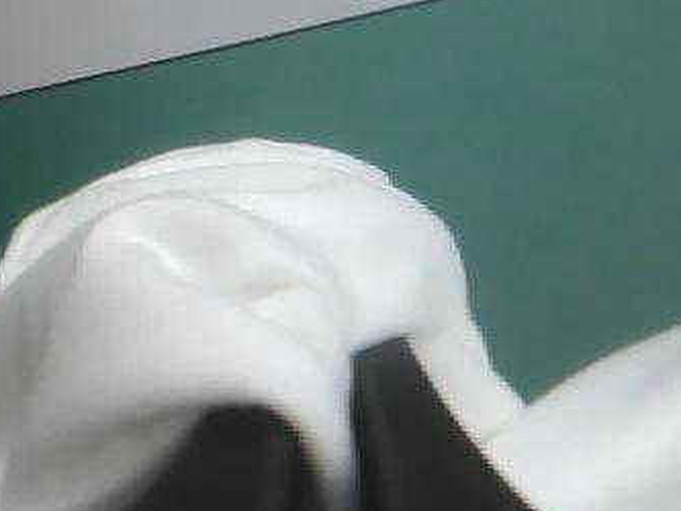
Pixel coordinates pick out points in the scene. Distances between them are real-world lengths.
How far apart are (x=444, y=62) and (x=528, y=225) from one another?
0.08 meters

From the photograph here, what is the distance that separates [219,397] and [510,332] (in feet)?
0.92

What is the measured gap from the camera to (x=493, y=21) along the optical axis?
435 millimetres

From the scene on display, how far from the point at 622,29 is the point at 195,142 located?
19.2 cm

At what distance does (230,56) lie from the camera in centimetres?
42.1

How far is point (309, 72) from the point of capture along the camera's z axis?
1.373ft

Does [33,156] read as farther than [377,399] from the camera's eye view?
Yes

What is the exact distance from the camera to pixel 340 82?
1.368 feet

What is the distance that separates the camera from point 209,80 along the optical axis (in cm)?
41.5

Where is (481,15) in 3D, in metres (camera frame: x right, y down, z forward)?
(0.062, -0.105, 0.436)

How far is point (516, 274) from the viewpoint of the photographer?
38.0cm

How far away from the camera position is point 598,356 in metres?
0.37

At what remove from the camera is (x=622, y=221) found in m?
0.39

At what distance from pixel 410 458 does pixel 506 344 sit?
0.932 ft

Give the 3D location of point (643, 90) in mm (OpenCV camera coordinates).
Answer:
(127, -69, 421)

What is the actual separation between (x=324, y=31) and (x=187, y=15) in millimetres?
61

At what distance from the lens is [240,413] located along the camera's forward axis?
9.6cm

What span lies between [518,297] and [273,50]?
14.7cm

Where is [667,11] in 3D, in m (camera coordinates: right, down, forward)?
(0.145, -0.108, 0.441)
